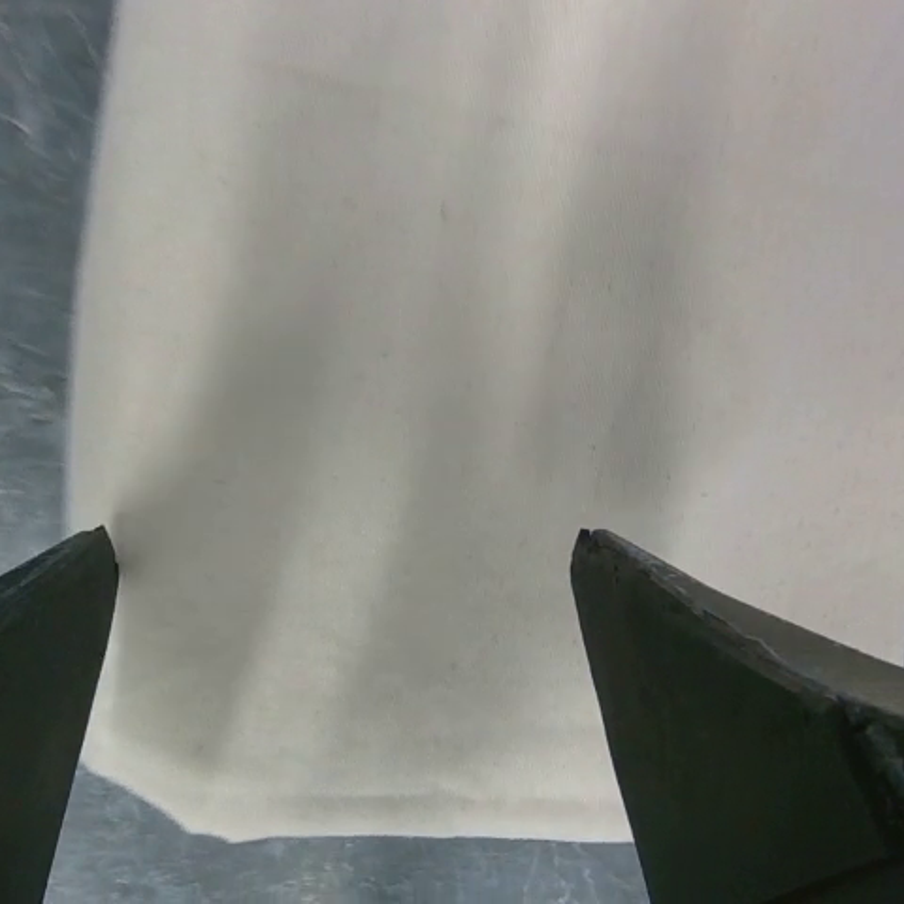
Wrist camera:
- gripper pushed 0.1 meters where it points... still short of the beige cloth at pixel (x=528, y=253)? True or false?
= False
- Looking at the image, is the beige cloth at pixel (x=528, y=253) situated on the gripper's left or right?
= right
